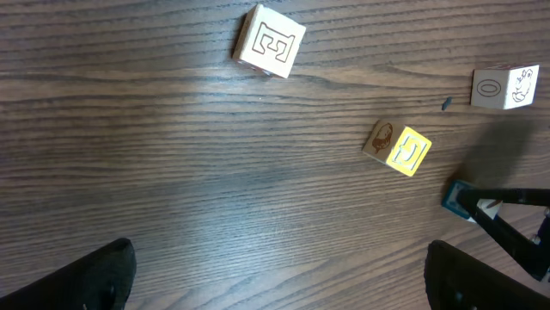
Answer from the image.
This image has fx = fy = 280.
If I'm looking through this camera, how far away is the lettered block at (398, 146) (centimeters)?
roughly 19.6 cm
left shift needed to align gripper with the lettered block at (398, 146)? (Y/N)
N
